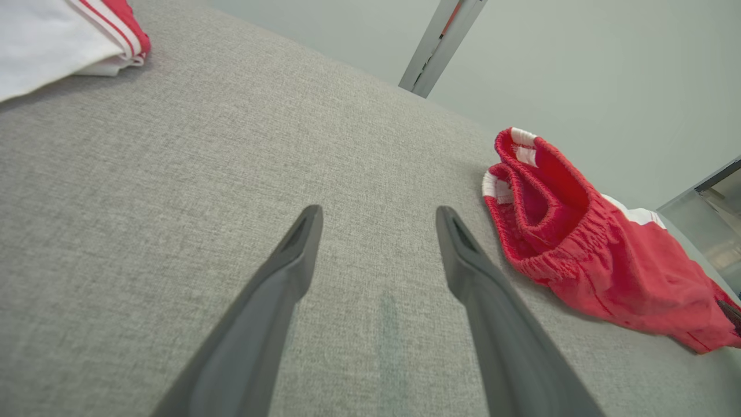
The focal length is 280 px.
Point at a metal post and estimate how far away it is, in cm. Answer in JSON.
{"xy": [440, 41], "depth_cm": 57.2}
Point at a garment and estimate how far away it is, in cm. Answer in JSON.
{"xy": [608, 271], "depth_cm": 16.9}
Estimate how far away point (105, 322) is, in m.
0.093
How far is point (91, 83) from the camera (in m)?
0.149
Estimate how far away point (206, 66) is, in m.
0.201
